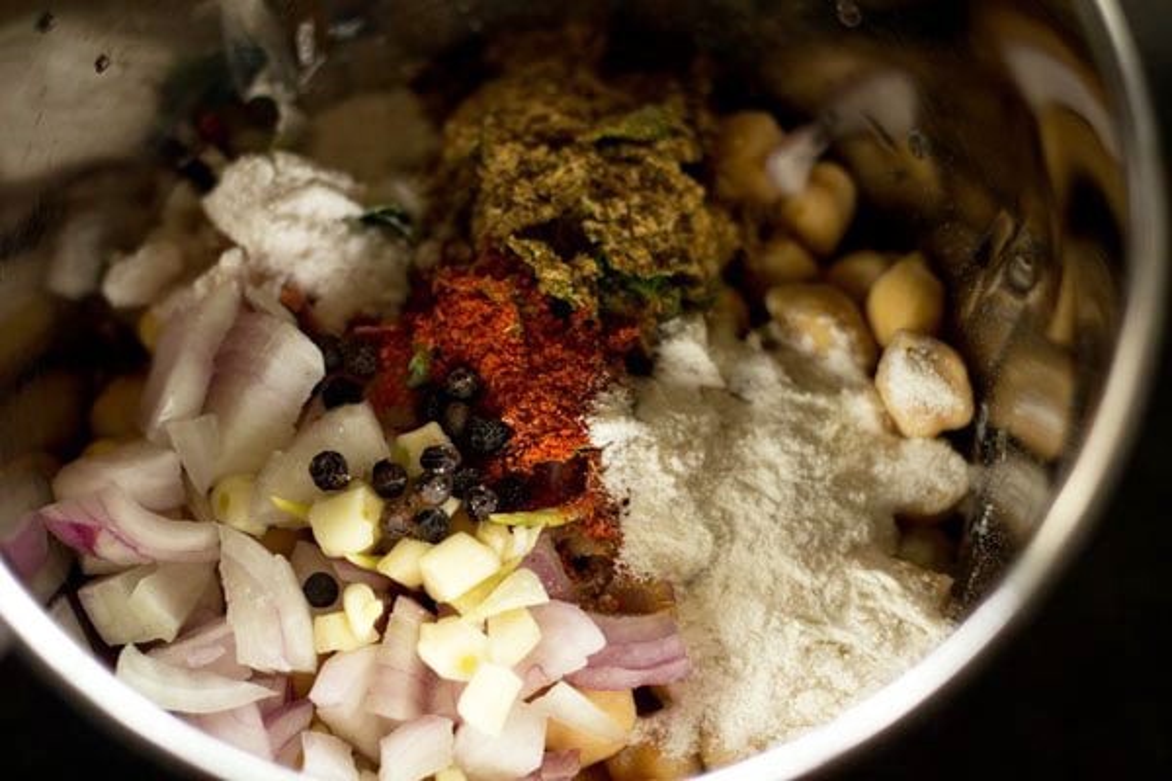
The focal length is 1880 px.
the white flour mound at [770, 537] width, estimated	3.7 cm.
the red spice powder heap actual length	3.3 cm.
real length of the soaked chickpea at [821, 323]	1.4 cm.
physical length of the onion slice at [127, 530]	1.9 cm.
the white flour mound at [770, 537] depth from viewpoint	19.9 cm.
